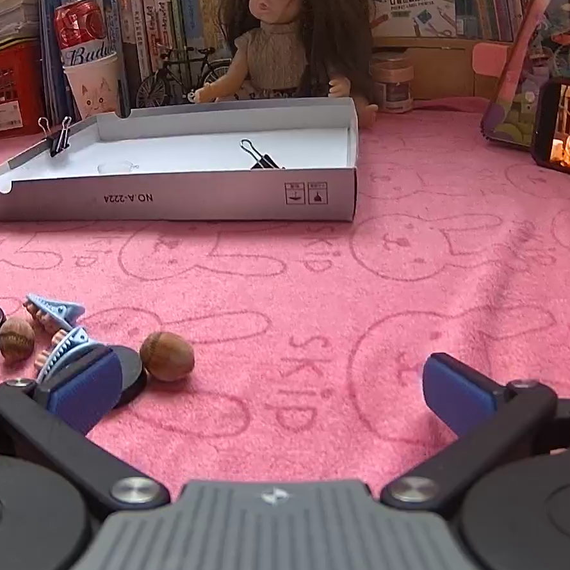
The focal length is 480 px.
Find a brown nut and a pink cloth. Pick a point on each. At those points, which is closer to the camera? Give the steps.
Brown nut: pixel (166, 355), depth: about 18.1 cm
Pink cloth: pixel (476, 253), depth: about 25.8 cm
Comparison: 18.1 < 25.8
Closer: brown nut
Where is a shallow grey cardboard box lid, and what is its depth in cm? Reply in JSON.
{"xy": [198, 175], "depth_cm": 30.2}
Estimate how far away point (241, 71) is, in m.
0.56
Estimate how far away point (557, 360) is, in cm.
17.4
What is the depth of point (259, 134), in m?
0.50
